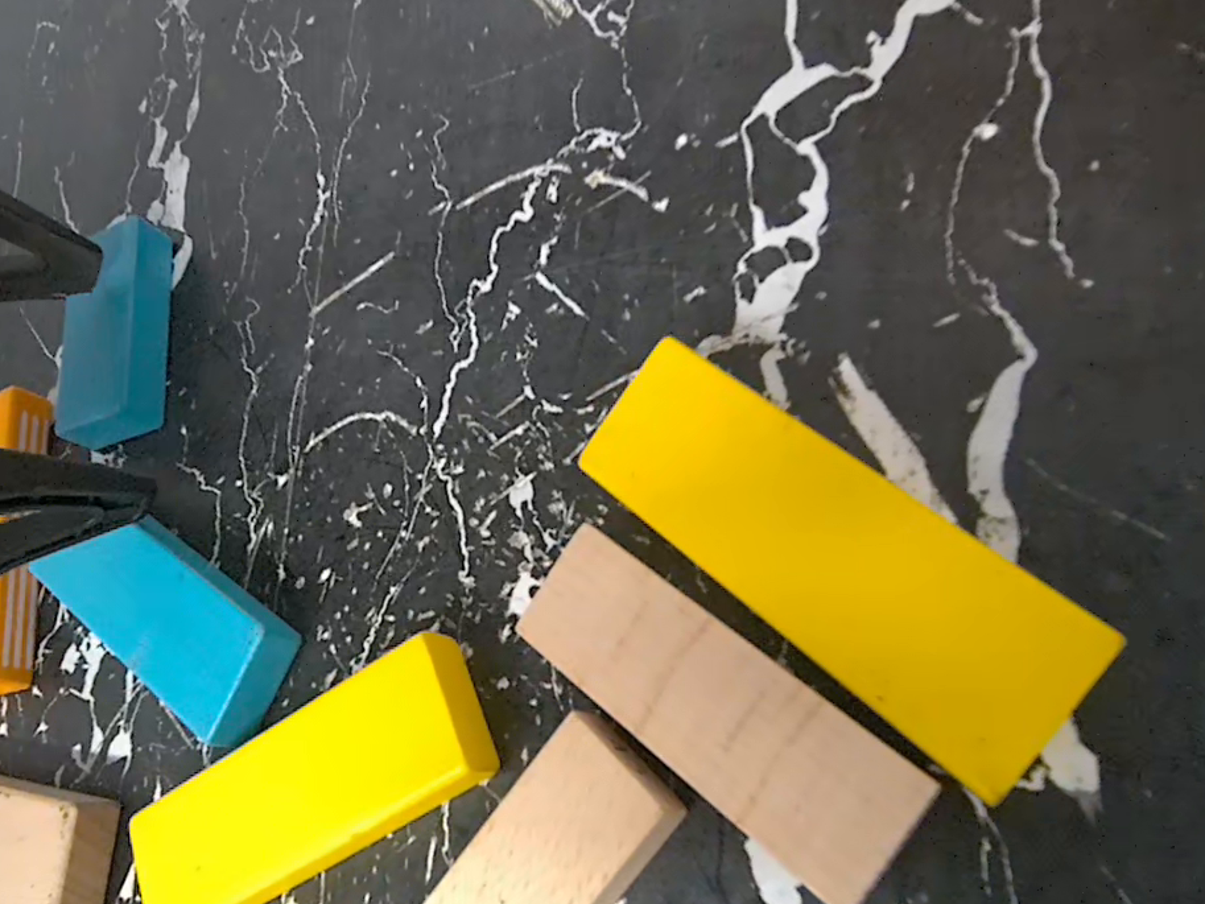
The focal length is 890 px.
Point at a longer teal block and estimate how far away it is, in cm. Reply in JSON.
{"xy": [166, 613], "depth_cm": 22.3}
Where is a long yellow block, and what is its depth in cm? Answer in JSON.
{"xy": [906, 607], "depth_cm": 14.3}
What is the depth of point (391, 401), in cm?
22.4
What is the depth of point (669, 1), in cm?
21.1
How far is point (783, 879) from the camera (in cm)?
15.7
